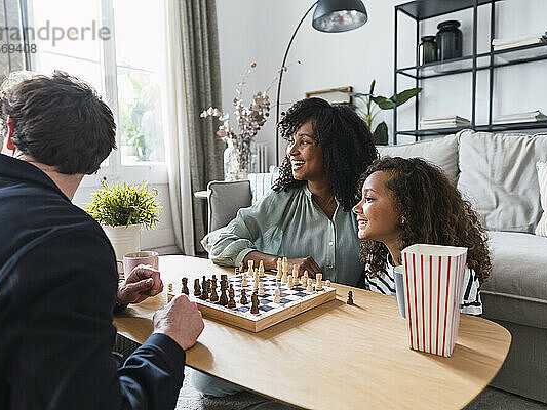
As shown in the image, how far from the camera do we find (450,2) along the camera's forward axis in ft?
10.3

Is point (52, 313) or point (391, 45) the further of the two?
point (391, 45)

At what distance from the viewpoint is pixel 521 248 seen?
1.71 metres

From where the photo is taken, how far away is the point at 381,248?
1.31 meters

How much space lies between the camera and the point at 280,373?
0.74m

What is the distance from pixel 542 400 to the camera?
60.0 inches

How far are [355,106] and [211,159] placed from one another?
131 centimetres

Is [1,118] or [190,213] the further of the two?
[190,213]

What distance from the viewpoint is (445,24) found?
3.19 metres

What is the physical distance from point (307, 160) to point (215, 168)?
2.62 m

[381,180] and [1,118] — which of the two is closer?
[1,118]

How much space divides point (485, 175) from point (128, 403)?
6.85ft

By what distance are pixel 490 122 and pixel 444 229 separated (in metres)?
2.28

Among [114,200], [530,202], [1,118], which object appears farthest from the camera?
[530,202]

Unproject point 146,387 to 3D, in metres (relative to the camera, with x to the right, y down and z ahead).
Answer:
(-0.18, 0.27, 0.66)

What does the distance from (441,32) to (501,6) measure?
0.40 m

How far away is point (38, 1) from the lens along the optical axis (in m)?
3.11

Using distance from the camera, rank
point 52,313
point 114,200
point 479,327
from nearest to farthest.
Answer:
point 52,313
point 479,327
point 114,200

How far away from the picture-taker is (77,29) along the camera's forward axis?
3.35 metres

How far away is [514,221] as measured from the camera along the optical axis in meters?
2.13

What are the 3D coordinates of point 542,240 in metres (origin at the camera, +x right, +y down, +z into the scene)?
(1.10, 0.14, 1.87)

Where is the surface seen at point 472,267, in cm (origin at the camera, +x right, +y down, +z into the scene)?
(50, 15, 114)

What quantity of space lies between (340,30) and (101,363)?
2.63 meters
